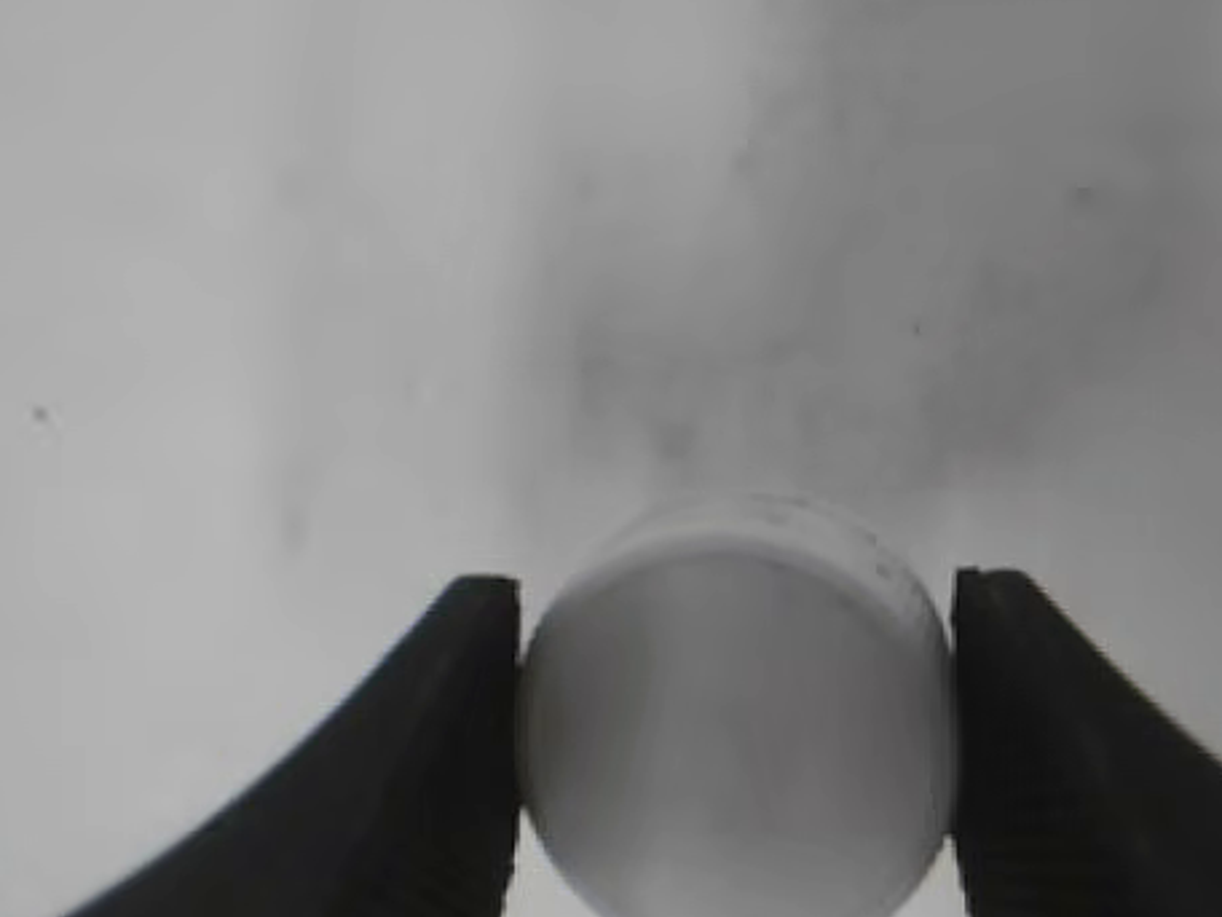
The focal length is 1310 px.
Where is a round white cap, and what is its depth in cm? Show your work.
Pixel: (740, 727)
Endpoints: (521, 734), (955, 734)
Apparent span = 955 - 521 = 434 px
True span ≈ 3.5 cm
Distance = focal length × true span / apparent span = 1310 × 3.5 / 434 = 10.6 cm
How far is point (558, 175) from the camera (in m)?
0.140
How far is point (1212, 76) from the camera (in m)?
0.132
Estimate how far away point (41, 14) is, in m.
0.142
